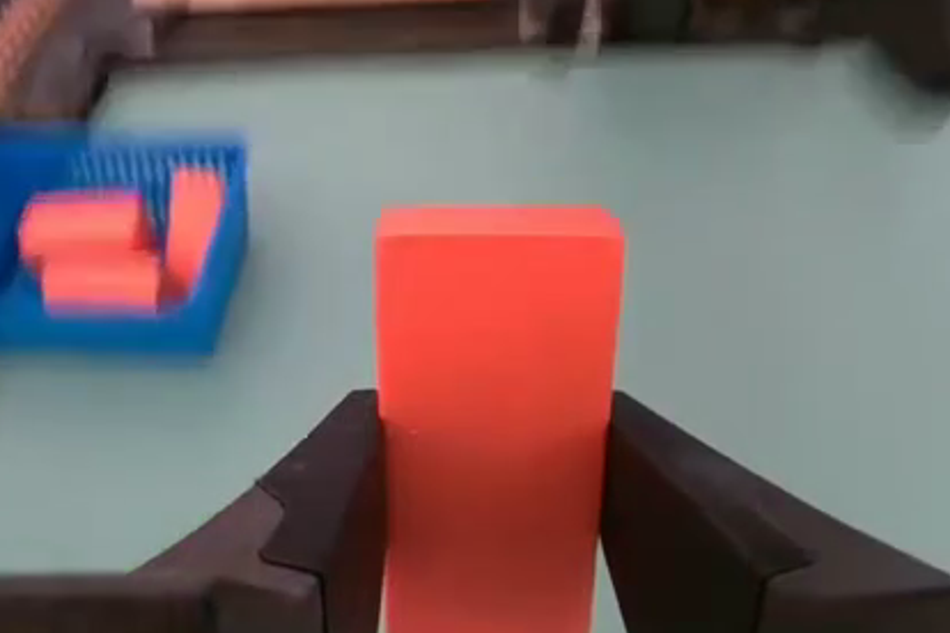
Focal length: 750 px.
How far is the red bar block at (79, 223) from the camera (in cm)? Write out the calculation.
Actual size ≈ 6.6 cm
Opposite edges: (20, 233), (144, 213)
Apparent size = sqrt((144 - 20)^2 + (233 - 213)^2) = 126 px
Depth = focal length * actual size / apparent size = 750 * 6.6 / 126 = 39.3 cm
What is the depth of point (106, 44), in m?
0.510
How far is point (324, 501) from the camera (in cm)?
7.2
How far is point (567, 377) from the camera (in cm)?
10.4
